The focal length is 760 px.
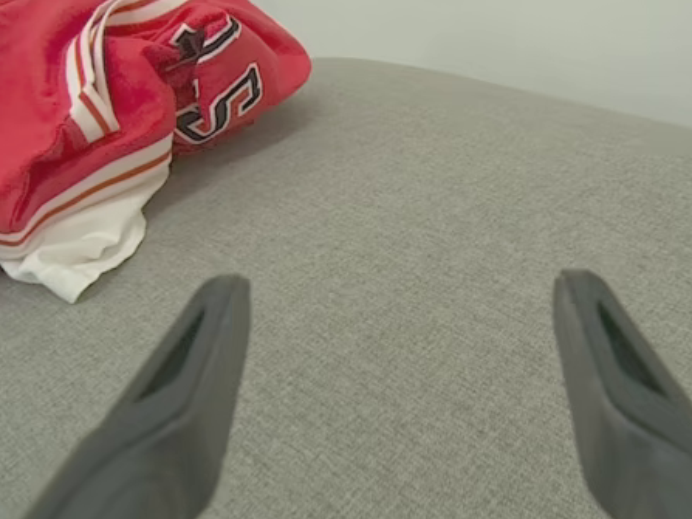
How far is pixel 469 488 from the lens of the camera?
210 millimetres

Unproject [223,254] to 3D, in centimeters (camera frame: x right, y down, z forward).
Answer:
(-5.4, -0.2, 34.6)

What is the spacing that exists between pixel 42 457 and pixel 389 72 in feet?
1.172

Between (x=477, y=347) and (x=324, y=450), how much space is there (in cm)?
6.2

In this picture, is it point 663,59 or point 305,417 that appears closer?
point 305,417

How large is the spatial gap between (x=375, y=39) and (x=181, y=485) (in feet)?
2.484

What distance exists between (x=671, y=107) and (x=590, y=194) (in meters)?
0.312

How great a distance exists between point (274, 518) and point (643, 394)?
0.158m

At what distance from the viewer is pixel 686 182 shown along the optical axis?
1.065 ft

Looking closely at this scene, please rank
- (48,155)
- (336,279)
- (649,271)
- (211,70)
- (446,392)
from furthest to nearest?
(211,70) → (48,155) → (336,279) → (649,271) → (446,392)

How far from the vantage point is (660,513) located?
73 mm

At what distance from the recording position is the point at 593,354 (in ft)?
0.296

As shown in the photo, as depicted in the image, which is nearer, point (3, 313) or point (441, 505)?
point (441, 505)

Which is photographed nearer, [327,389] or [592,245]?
[327,389]

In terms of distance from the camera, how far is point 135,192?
0.381 meters

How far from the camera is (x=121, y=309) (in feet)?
1.080

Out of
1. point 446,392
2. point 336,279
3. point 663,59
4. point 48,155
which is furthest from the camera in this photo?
point 663,59

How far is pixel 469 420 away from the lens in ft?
0.755

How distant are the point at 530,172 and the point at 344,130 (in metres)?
0.127

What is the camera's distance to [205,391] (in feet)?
0.304

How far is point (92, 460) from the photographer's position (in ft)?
0.267

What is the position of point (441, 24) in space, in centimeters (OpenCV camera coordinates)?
(9.3, -22.6, 72.5)

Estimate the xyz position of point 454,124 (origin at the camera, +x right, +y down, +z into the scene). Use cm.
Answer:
(6.1, -7.6, 42.2)
